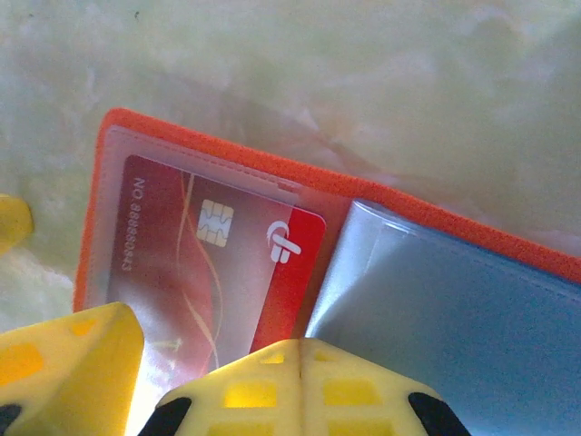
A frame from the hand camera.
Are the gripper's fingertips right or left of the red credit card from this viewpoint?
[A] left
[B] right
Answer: [B]
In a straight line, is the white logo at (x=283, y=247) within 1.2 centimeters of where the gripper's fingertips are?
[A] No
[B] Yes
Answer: [A]
